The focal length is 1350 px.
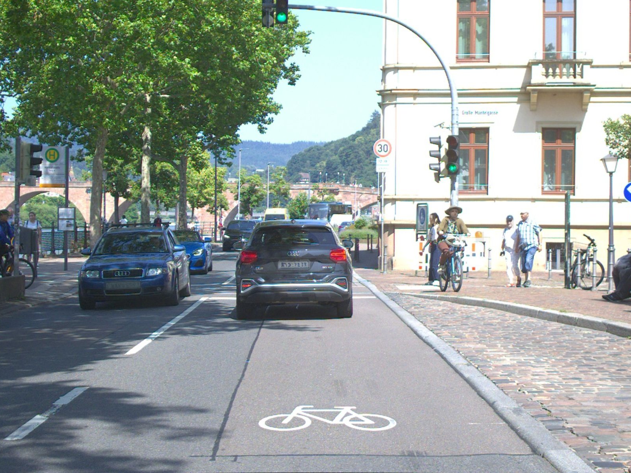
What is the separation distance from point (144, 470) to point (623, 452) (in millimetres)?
3022

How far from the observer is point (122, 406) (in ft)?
36.0

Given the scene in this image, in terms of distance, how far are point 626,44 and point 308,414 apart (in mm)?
33854

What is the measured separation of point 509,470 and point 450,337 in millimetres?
8349

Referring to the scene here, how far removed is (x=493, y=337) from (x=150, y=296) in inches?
358

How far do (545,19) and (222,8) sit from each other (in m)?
10.5

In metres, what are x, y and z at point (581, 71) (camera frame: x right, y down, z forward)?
(8.18, -5.05, 41.67)

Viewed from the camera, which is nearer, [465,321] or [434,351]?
[434,351]

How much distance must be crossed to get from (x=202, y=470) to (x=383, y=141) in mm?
34800

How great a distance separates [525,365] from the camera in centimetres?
1344

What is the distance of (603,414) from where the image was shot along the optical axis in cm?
1026

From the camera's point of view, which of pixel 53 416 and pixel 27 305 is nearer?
pixel 53 416

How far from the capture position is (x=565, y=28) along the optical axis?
42.5m

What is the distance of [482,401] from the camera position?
11211 millimetres

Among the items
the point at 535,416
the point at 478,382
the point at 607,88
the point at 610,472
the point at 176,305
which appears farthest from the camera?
the point at 607,88

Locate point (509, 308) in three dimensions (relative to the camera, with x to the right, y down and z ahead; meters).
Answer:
(3.04, 1.11, 21.14)

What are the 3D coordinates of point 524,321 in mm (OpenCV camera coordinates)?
(2945, 1183, 19028)

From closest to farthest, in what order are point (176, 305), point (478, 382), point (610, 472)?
point (610, 472)
point (478, 382)
point (176, 305)

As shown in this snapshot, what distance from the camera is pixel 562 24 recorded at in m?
42.4

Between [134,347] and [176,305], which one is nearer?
[134,347]

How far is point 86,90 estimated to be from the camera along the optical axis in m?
45.7

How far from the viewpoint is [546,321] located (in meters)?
19.0

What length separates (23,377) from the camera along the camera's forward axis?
528 inches
